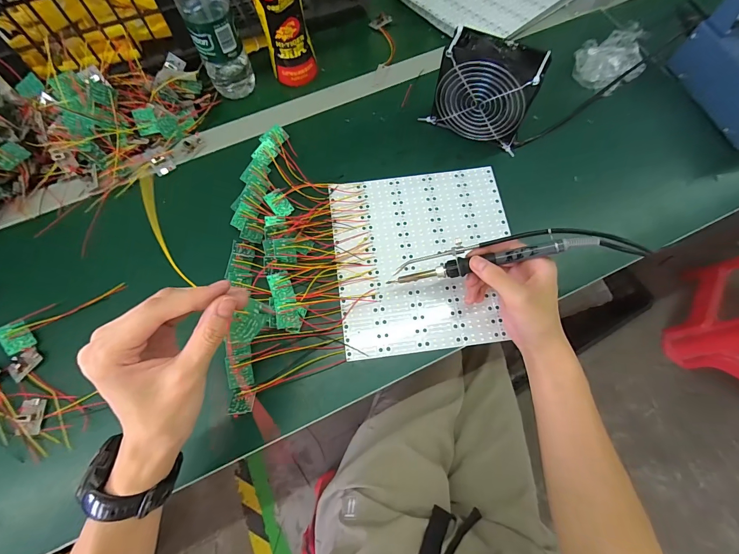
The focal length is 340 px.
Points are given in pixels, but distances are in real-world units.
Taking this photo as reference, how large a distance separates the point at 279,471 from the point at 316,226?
877mm

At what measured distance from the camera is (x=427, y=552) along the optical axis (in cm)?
39.6

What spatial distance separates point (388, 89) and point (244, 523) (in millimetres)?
1147

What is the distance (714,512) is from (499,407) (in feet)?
3.322

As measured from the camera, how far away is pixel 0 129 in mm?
460

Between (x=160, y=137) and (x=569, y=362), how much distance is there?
59.4 cm

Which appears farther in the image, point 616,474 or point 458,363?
point 458,363

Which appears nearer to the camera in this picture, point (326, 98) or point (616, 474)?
point (616, 474)

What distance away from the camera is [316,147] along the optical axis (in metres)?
0.488

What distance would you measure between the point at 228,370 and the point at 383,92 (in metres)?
0.456

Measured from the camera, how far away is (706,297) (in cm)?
104.6

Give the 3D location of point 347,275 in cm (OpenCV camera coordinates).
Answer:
(-2.7, -0.2, 42.4)

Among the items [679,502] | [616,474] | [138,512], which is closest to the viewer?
[138,512]

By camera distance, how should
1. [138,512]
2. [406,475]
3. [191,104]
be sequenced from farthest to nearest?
1. [191,104]
2. [406,475]
3. [138,512]

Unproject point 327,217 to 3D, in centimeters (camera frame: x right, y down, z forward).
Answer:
(-5.5, -7.9, 45.0)

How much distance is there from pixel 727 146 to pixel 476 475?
59.4 centimetres

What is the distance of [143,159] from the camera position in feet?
1.564

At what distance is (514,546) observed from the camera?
437mm

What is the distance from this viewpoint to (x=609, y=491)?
310mm

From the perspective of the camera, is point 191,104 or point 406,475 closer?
point 406,475

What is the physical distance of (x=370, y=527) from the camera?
398 millimetres

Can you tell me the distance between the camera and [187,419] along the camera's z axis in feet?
0.796

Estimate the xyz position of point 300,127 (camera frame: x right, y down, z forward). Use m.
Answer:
(-0.100, -0.219, 0.496)
